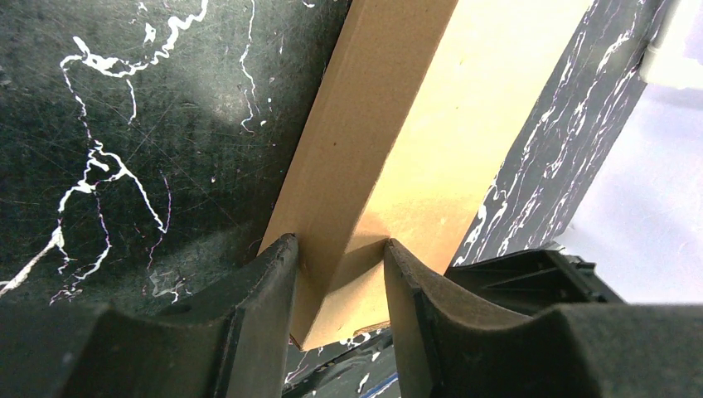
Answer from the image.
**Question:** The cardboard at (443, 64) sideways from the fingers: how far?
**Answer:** right 3.3 centimeters

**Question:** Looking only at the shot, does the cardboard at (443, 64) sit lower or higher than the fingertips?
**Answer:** higher

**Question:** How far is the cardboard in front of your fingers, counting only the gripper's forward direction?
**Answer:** 2.3 centimeters

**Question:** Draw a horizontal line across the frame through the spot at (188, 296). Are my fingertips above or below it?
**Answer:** above

